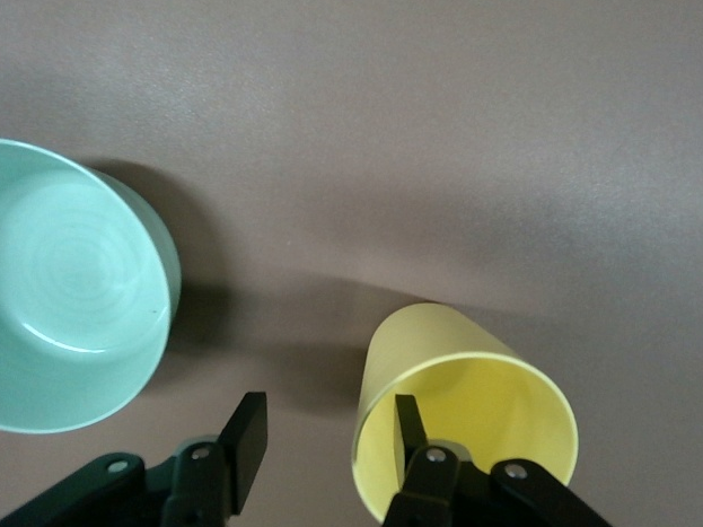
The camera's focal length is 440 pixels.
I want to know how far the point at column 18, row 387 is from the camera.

19.9 cm.

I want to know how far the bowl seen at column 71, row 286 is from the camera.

21.4 cm.

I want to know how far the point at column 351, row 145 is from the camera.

20.1 cm.

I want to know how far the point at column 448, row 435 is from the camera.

20.5 cm.

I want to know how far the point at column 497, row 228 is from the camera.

21.0 cm.

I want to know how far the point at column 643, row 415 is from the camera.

23.4 cm.

